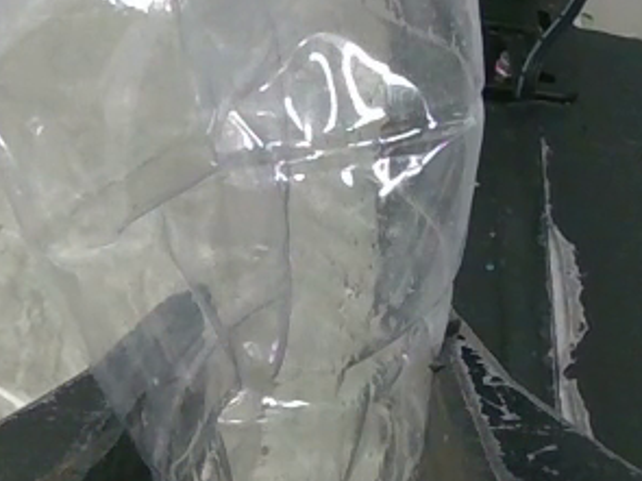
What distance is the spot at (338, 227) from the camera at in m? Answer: 0.10 meters
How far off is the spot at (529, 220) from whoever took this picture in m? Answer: 0.38 meters
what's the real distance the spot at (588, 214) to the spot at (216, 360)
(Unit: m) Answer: 0.31 meters
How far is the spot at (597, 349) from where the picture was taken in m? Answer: 0.35 meters
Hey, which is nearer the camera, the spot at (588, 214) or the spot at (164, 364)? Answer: the spot at (164, 364)
